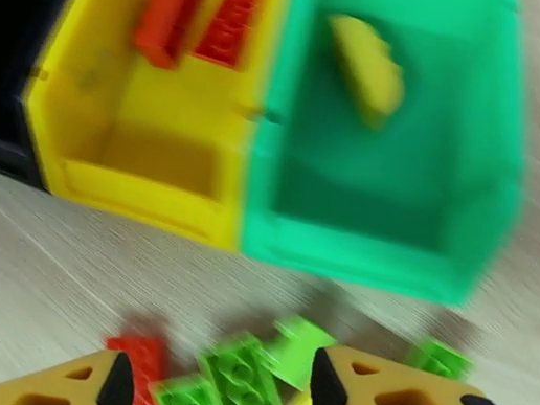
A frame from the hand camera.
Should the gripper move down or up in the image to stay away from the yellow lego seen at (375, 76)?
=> Down
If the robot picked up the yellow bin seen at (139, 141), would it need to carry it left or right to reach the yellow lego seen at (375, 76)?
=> Right
